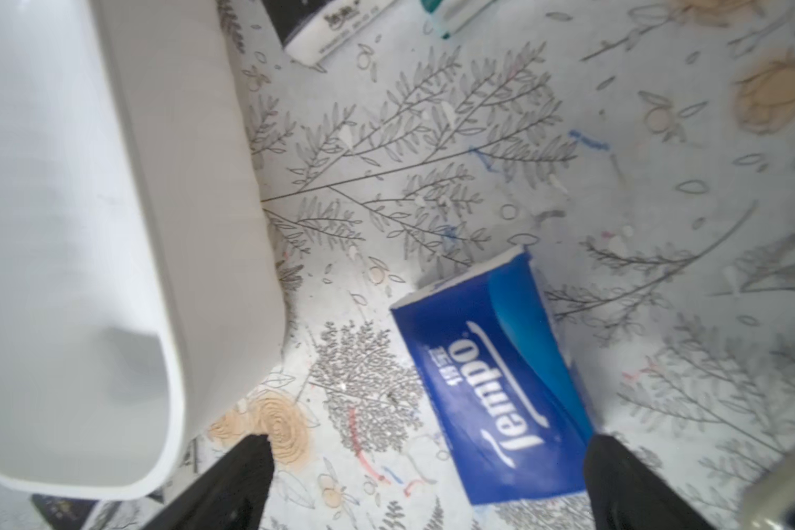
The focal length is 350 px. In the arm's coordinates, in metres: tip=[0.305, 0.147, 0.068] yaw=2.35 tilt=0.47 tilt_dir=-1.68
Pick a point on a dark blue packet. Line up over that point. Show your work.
Dark blue packet: at (496, 380)
Spot straight below the gripper: (453, 406)
Gap right in the picture ≈ 0.014 m
Gap up in the picture ≈ 0.011 m
Picture right, in the arm's axes = (cos(yaw), sin(yaw)) = (cos(2.35), sin(2.35)) = (-0.703, 0.711)
Picture up, in the arm's axes = (-sin(yaw), cos(yaw)) = (-0.711, -0.703)
Move = gap right * picture right + gap up * picture up = 0.014 * (-0.703, 0.711) + 0.011 * (-0.711, -0.703) = (-0.018, 0.002) m
Target = tip + move = (0.305, 0.147) + (-0.018, 0.002) = (0.287, 0.149) m
Length of the move = sqrt((-0.018)^2 + 0.002^2) = 0.018 m
Lined up before the move (within 0.02 m)? 0.018 < 0.02, so yes
